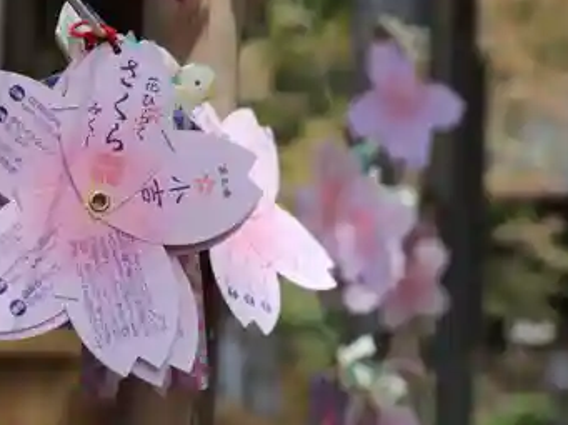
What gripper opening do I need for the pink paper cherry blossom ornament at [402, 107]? 0.12 metres.
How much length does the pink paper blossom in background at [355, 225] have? 0.15 metres.
